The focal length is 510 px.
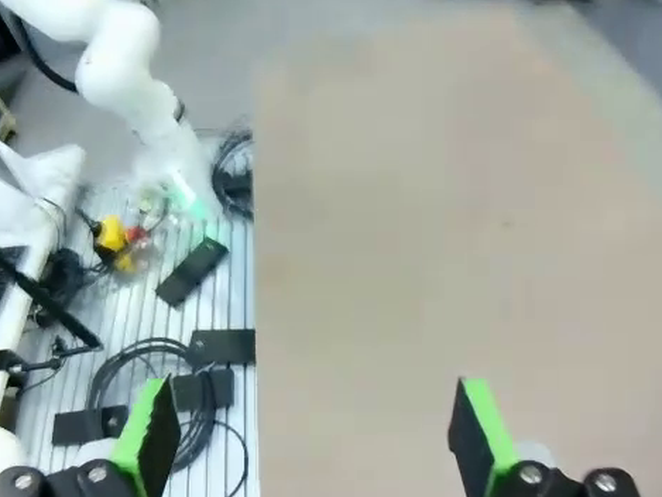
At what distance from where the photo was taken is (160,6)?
377.9 centimetres

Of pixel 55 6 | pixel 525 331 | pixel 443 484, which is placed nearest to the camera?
pixel 443 484

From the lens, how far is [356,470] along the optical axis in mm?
513

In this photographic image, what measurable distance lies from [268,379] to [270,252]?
0.651 ft

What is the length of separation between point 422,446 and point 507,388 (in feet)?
0.376

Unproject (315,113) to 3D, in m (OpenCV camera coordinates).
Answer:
(-0.026, -0.246, 0.910)

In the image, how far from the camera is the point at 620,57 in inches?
88.68

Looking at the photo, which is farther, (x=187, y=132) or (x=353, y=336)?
(x=187, y=132)

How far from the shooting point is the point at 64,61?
3557mm

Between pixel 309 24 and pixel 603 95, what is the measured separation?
177.3 cm

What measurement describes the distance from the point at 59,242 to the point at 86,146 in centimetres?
189.1

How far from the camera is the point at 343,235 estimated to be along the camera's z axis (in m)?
0.719

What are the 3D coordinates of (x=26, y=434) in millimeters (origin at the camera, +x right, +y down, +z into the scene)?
(-548, 343, 768)

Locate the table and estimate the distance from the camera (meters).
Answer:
(161,360), 0.818 meters

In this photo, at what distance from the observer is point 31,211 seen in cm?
107.0

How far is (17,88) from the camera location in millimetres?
3613

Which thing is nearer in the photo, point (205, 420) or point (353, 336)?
point (353, 336)

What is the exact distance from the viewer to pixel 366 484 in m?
0.501
